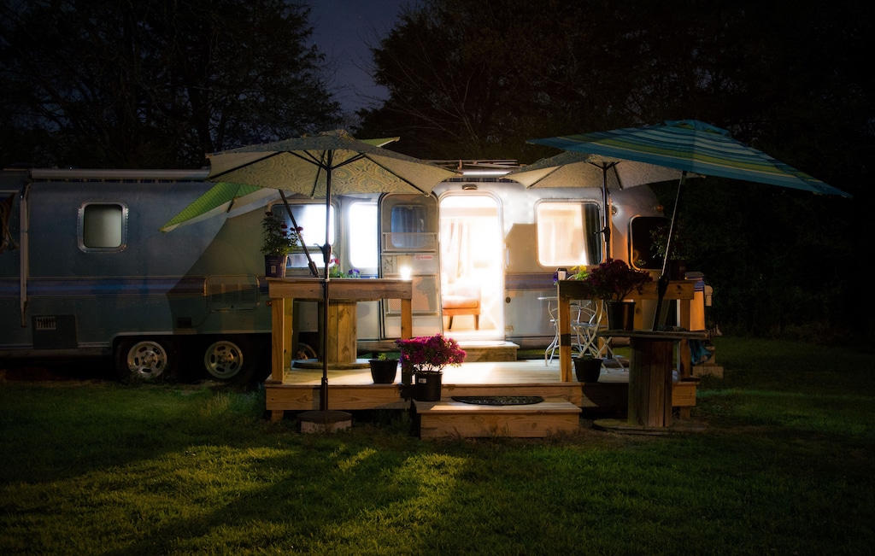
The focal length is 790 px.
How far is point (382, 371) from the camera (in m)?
6.793
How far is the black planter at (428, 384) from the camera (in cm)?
648.8
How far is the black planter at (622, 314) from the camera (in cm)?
661.7
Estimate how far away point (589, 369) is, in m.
7.004
